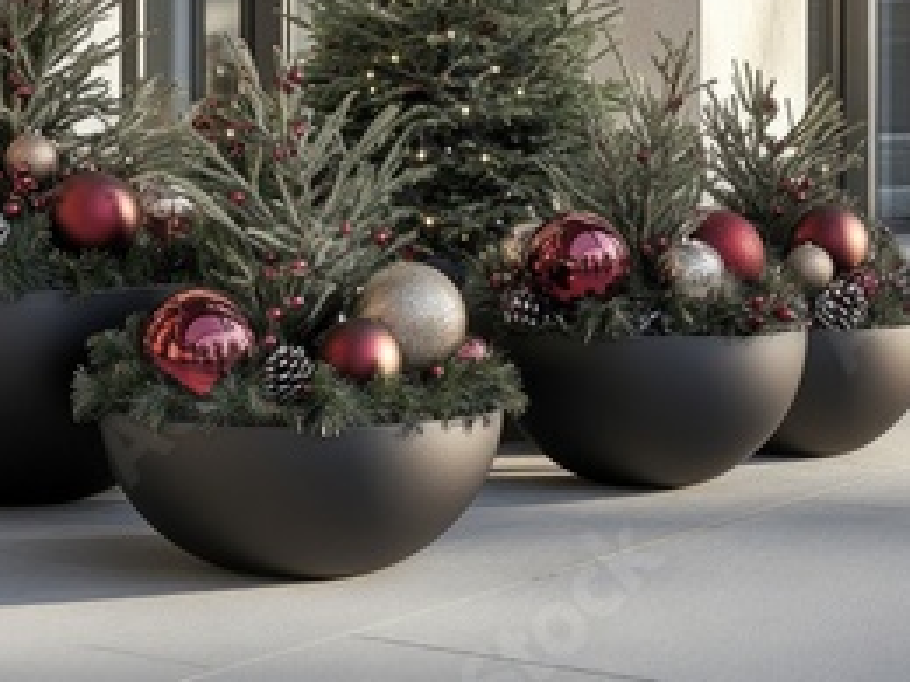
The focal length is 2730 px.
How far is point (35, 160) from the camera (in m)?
8.22
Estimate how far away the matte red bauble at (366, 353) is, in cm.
690.6
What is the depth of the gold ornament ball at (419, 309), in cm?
706.6
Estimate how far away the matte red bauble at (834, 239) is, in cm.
938.3
